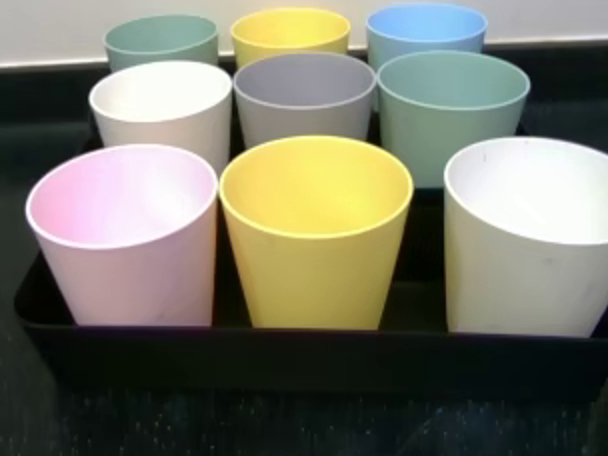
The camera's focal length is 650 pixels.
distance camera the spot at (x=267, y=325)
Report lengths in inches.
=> Estimated at 10.8 in.
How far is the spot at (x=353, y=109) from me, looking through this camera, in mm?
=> 332 mm.
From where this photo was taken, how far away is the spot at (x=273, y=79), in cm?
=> Estimated at 37.5 cm.
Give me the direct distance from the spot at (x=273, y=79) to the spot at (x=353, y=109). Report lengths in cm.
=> About 6.6 cm apart.
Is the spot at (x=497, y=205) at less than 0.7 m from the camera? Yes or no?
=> yes
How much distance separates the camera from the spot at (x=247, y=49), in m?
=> It's 0.395 m away.
